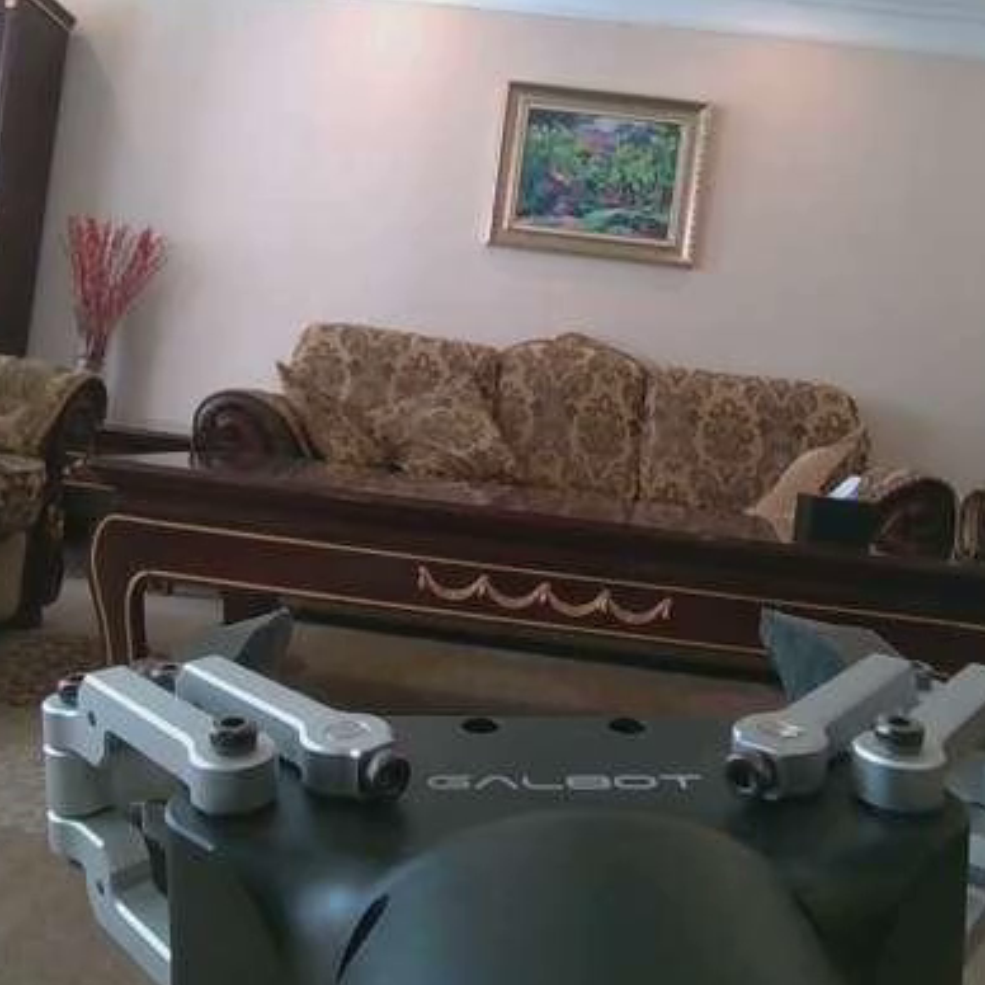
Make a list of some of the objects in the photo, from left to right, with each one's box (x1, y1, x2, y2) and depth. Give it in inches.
brown floral sofa: [193, 325, 955, 556]; 139.7 in
beige patterned cushion: [289, 325, 498, 416]; 141.2 in
beige patterned cushion: [373, 381, 515, 482]; 131.7 in
framed painting: [487, 84, 711, 267]; 152.7 in
beige patterned cushion: [495, 335, 645, 500]; 139.9 in
beige patterned cushion: [637, 368, 861, 510]; 137.3 in
beige patterned cushion: [746, 434, 863, 541]; 122.4 in
black tissue box: [795, 495, 878, 551]; 76.0 in

